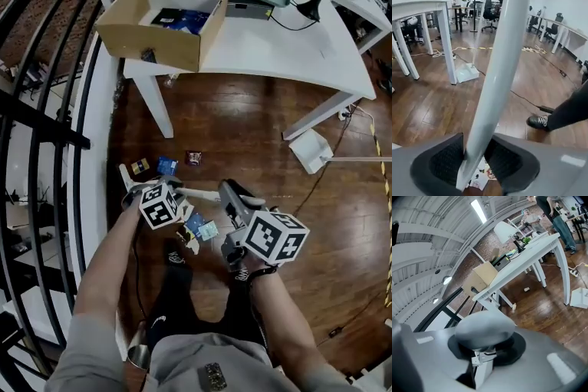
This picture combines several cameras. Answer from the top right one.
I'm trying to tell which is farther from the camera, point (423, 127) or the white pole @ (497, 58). point (423, 127)
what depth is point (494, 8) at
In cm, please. 190
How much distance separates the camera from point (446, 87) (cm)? 86
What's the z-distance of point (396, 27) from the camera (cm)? 39
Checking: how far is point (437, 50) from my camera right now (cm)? 133
